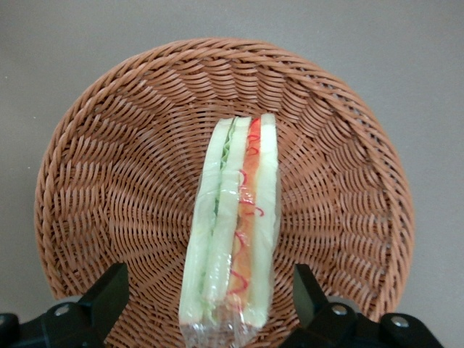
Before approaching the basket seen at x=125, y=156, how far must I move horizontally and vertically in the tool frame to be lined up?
left by 8.6 cm, up by 5.6 cm

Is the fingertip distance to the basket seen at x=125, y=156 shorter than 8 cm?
nope

